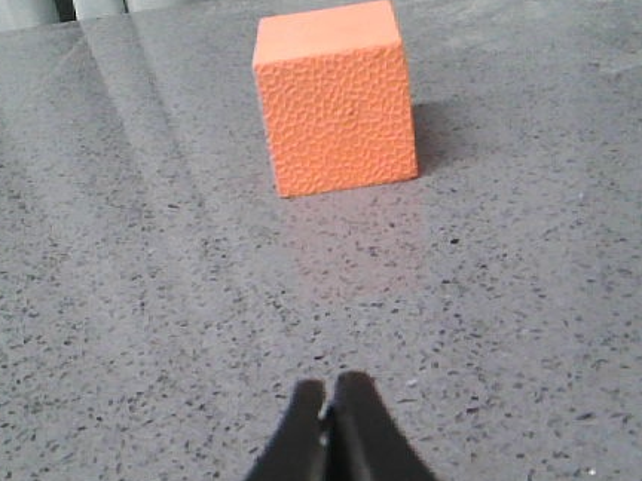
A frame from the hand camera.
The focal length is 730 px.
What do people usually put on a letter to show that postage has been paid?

A postage stamp

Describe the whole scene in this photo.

An orange block with a dimpled texture sits on a glossy, speckled grey surface that faintly reflects it. The dark tips of a gripper poke in at the bottom edge, and most of the surface between them and the block is empty.

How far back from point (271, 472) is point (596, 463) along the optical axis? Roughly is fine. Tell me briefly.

Just about 4 in.

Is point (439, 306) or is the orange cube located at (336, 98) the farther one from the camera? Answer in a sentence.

The orange cube located at (336, 98) is further.

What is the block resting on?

The block is resting on a shiny, speckled grey surface.

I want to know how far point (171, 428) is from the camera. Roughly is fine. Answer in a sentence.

I'd estimate 8 in.

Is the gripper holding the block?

No, the gripper is not holding the block.

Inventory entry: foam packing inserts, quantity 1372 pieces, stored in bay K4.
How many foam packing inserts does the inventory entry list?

1372 pieces

